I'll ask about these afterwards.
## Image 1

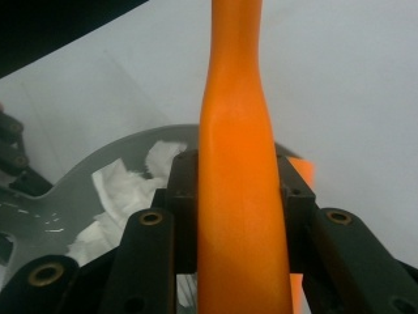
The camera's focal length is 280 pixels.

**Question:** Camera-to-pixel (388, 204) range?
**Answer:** 17 cm

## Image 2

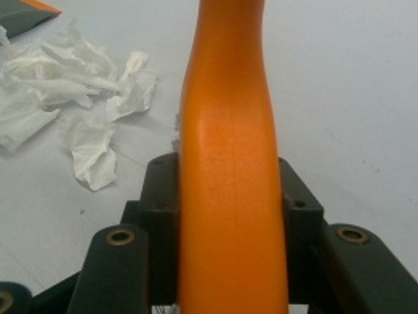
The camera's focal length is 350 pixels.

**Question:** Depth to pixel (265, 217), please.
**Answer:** 8 cm

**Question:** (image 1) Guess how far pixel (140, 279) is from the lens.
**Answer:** 5 cm

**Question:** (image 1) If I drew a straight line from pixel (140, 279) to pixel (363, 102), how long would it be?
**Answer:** 22 cm

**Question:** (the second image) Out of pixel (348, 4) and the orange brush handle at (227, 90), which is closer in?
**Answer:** the orange brush handle at (227, 90)

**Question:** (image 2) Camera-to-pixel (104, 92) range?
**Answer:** 28 cm

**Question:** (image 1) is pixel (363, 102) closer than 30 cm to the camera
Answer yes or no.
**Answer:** yes

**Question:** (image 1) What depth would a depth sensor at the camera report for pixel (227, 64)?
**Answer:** 10 cm

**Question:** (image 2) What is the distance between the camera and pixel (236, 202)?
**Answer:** 8 cm

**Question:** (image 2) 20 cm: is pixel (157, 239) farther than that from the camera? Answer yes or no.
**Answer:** no

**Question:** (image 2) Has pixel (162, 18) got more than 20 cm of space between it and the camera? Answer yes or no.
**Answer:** yes

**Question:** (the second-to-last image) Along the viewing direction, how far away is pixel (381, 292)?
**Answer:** 5 cm

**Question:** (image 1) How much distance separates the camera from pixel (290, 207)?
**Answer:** 8 cm

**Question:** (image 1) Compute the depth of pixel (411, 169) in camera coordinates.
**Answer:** 18 cm

